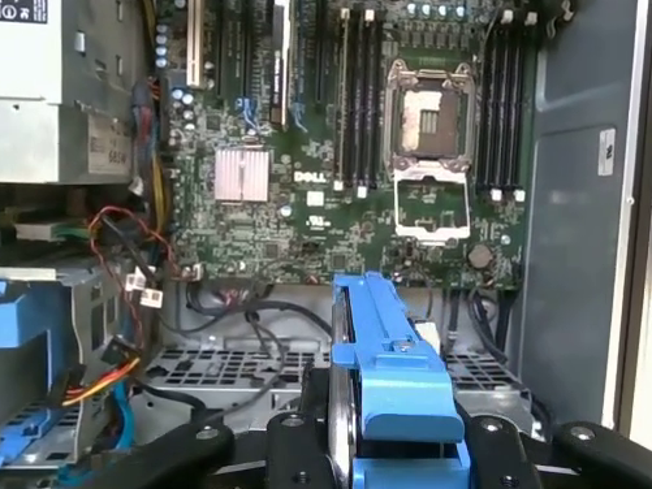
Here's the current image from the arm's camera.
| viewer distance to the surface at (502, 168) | 44.5 centimeters. |
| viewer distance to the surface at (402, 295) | 47.0 centimeters. |
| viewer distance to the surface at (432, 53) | 43.4 centimeters. |
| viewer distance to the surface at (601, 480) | 10.2 centimeters. |
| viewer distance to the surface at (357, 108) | 43.5 centimeters. |
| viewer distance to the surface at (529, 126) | 44.5 centimeters. |
